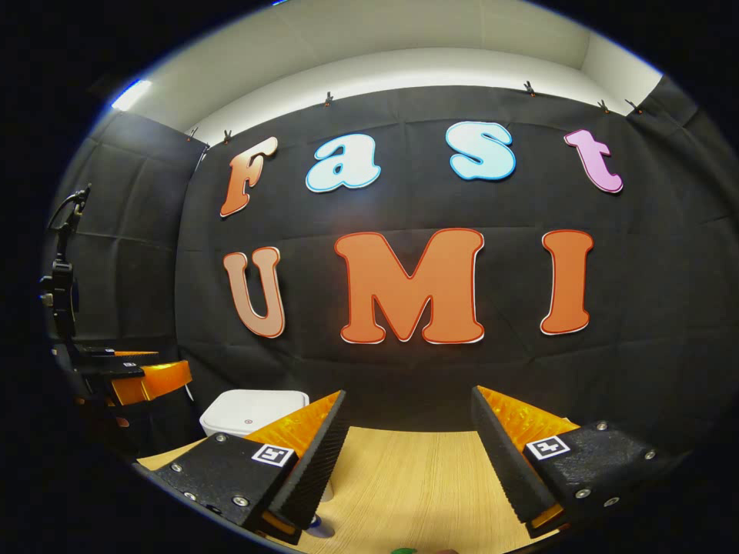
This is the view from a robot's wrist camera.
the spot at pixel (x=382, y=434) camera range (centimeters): 63.2
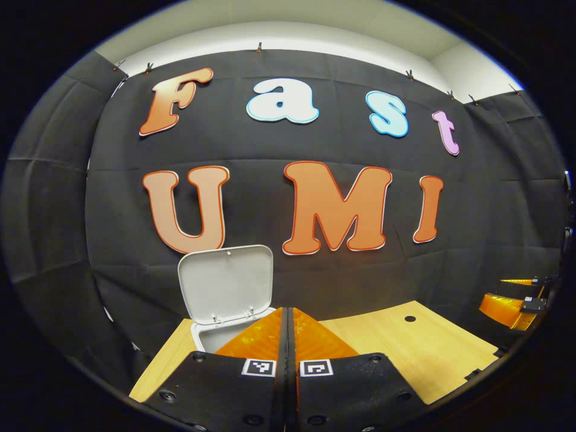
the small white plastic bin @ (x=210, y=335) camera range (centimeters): 33.5
